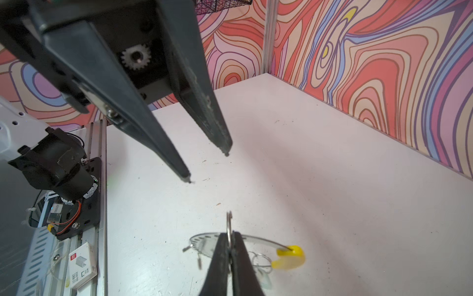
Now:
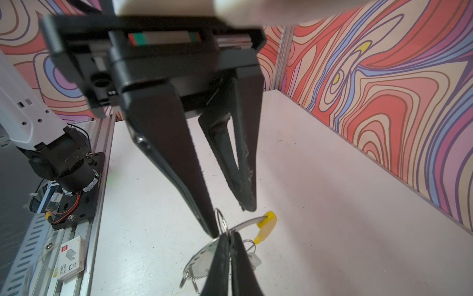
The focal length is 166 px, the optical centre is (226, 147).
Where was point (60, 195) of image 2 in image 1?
[61, 206]
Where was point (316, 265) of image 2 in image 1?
[331, 232]
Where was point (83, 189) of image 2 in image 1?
[84, 196]
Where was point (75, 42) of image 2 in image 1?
moved
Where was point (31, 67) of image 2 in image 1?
[8, 78]
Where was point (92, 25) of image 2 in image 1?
moved
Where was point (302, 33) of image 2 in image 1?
[286, 11]
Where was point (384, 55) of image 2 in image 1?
[371, 19]
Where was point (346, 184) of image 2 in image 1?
[348, 152]
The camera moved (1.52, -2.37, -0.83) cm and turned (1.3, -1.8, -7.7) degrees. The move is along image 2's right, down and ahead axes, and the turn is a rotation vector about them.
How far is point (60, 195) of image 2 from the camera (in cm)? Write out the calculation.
Same point in image 1: (61, 206)
Lens distortion: small
Corrected for the turn = (61, 206) rotated by (-1.3, 1.8, 7.7) degrees = (64, 187)
Disparity in y = 187 - 195 = -8 px, too small to triangulate
Estimated depth: about 37.6 cm
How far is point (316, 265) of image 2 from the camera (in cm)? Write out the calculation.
Same point in image 1: (331, 232)
Lens distortion: small, but non-square pixels can throw off triangulation
Estimated depth: about 29.7 cm
